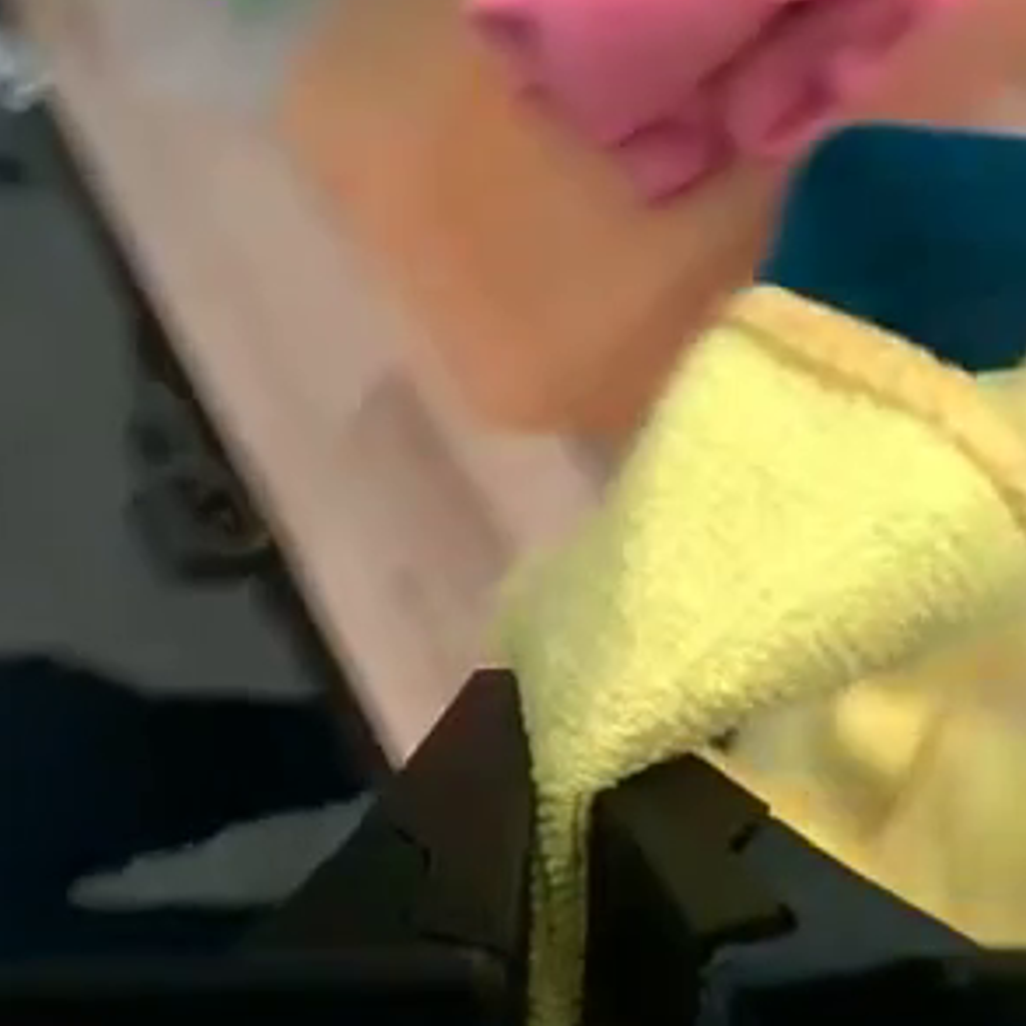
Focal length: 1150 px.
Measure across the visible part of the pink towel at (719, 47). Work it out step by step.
Real size ≈ 12.1 cm
Edge pixels: (498, 47), (891, 47)
Apparent size = 891 − 498 = 393 px
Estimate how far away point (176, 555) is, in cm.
47.8
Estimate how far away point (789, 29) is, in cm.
33.7
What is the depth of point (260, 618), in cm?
49.9
